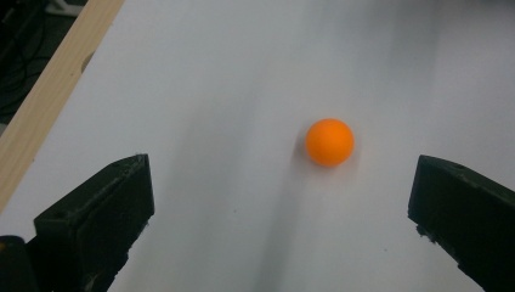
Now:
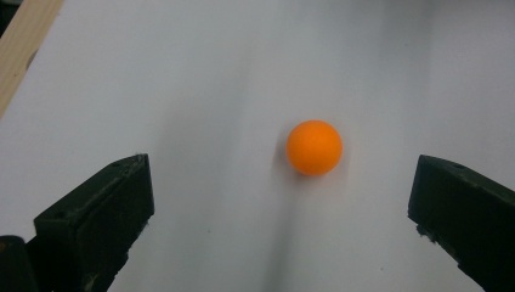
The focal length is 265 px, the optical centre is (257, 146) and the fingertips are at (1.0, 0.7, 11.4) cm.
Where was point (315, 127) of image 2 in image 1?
[330, 125]
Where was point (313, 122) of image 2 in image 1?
[329, 120]
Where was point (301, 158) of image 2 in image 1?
[316, 154]
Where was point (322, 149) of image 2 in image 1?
[335, 145]
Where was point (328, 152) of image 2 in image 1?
[341, 148]
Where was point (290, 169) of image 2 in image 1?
[306, 164]
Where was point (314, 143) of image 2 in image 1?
[328, 140]
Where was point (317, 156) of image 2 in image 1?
[330, 152]
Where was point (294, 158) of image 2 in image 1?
[310, 154]
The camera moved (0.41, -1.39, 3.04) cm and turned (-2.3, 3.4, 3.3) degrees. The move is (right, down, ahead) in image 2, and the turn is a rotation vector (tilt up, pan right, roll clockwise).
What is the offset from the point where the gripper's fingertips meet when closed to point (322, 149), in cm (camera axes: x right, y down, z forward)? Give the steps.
Match in image 1: (335, 145)
Lens distortion: small
Without the rotation = (335, 145) rotated by (2.3, -3.4, -3.3) degrees = (318, 130)
Parallax in y = 130 - 149 = -19 px
Pixels from centre = 130 - 146 = -16 px
Depth = (focal length × move down - pixels from centre × move ahead) / parallax = (265 × (-1.39) - (-16) × 3.04) / (-19) = (-368.35 - (-48.64)) / (-19) = -319.71 / (-19) = 16.8 cm
Right of the camera = (x - centre x) × depth / focal length = (322 - 257) × 16.8 / 265 = 4.1 cm
Down from the camera = (y - centre y) × depth / focal length = (149 - 146) × 16.8 / 265 = 0.2 cm
From the fingertips = (right, down, depth) - fingertips = (4.1, 0.2, 16.8) - (1.0, 0.7, 11.4) = (3.1, -0.5, 5.4) cm
Between the fingers? no
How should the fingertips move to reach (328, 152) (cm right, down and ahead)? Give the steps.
Match in image 1: (341, 148)
Lens distortion: small
Without the rotation = (341, 148) rotated by (2.3, -3.4, -3.3) degrees = (324, 133)
Parallax in y = 133 - 152 = -19 px
Pixels from centre = 133 - 146 = -13 px
Depth = (focal length × move down - pixels from centre × move ahead) / parallax = (265 × (-1.39) - (-13) × 3.04) / (-19) = (-368.35 - (-39.52)) / (-19) = -328.83 / (-19) = 17.3 cm
Right of the camera = (x - centre x) × depth / focal length = (328 - 257) × 17.3 / 265 = 4.6 cm
Down from the camera = (y - centre y) × depth / focal length = (152 - 146) × 17.3 / 265 = 0.4 cm
From the fingertips = (right, down, depth) - fingertips = (4.6, 0.4, 17.3) - (1.0, 0.7, 11.4) = (3.6, -0.3, 5.9) cm
Between the fingers? no
